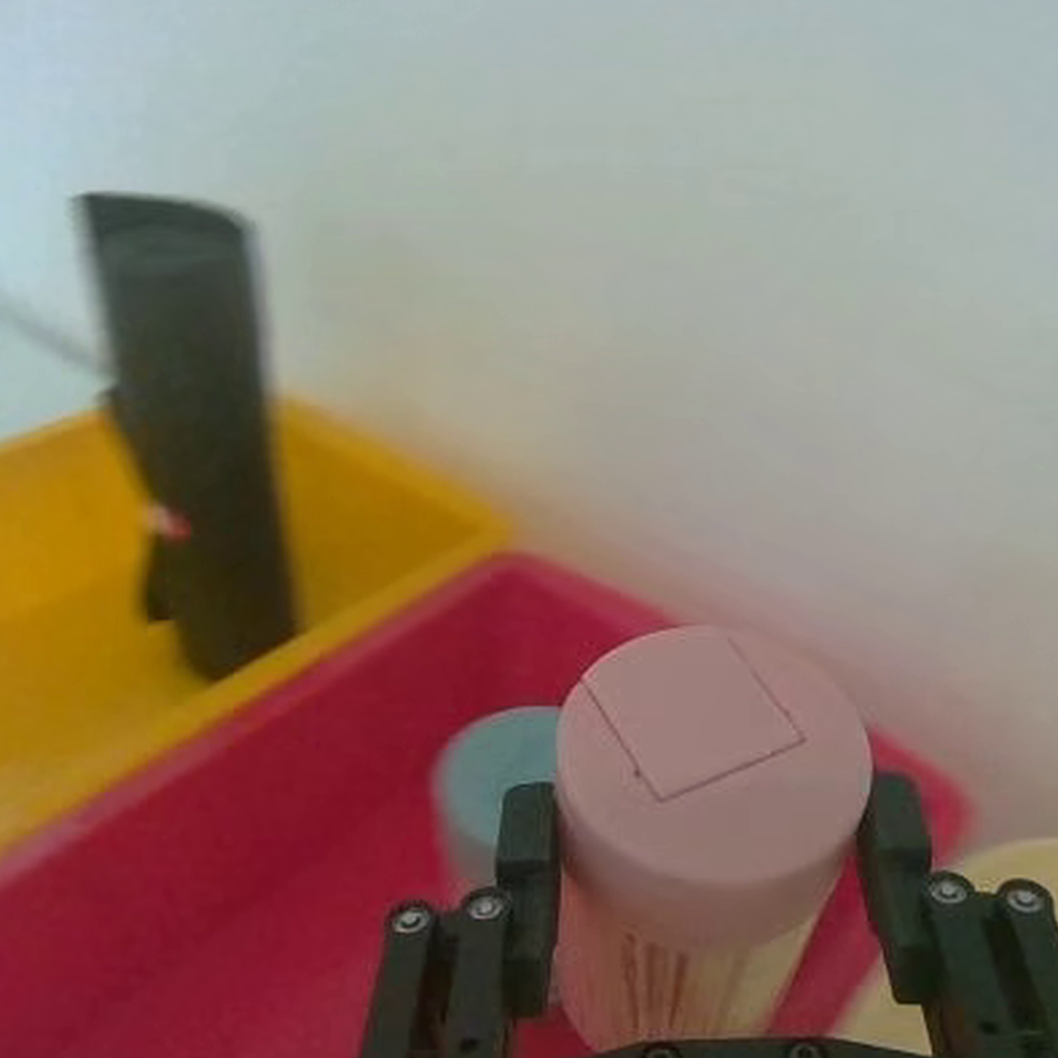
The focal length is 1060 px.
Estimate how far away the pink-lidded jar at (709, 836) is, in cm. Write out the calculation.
True span: about 4.4 cm
Opposite edges: (565, 839), (853, 834)
Span in the image = sqrt((853 - 565)^2 + (839 - 834)^2) = 288 px
Depth = focal length * true span / span in the image = 1060 * 4.4 / 288 = 16.2 cm
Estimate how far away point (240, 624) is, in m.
0.363
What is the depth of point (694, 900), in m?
0.157
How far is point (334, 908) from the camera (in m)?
0.316
